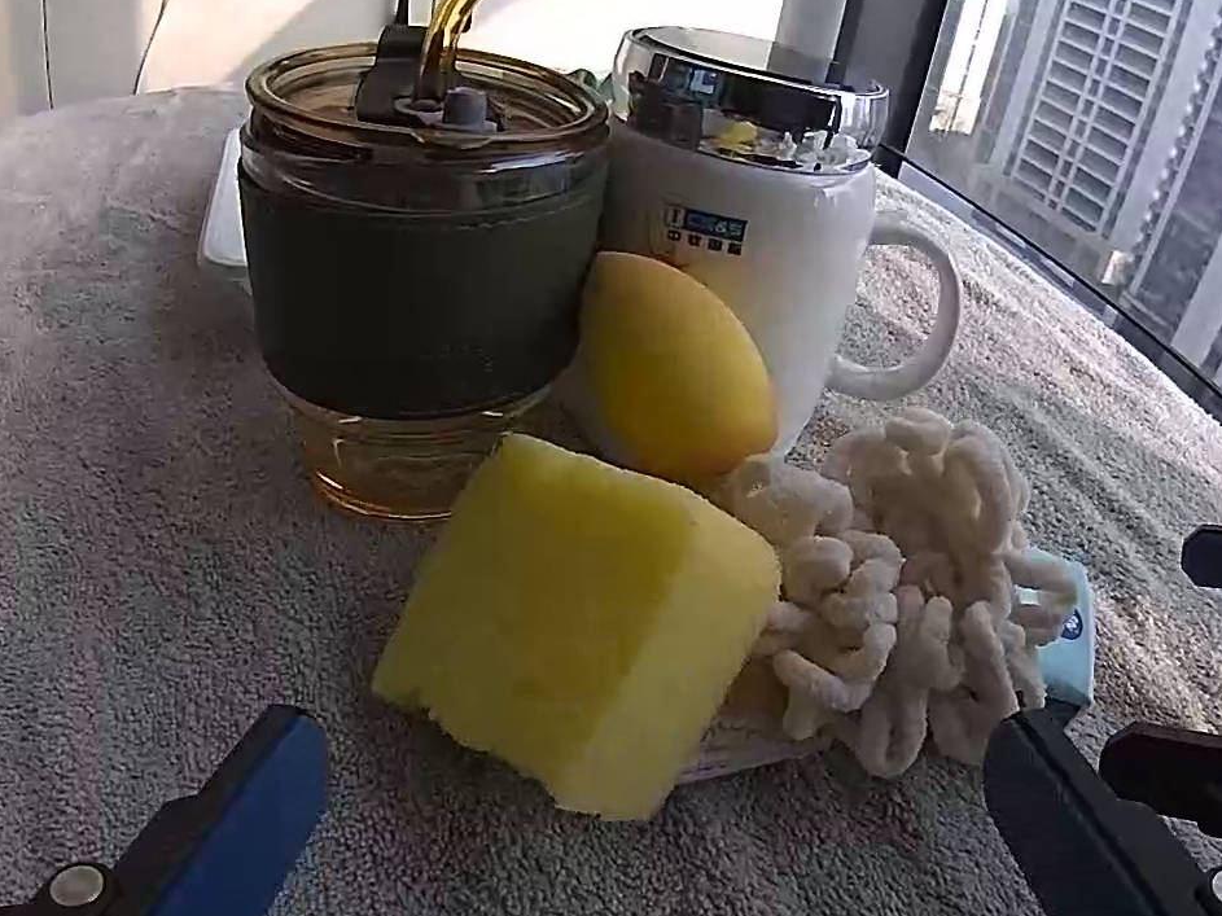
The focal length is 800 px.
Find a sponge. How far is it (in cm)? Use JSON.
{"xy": [582, 627], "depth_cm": 12.1}
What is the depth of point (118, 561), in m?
0.181
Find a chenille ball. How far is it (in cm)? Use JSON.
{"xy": [899, 595], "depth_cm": 15.0}
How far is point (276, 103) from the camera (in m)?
0.139
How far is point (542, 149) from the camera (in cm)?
15.2
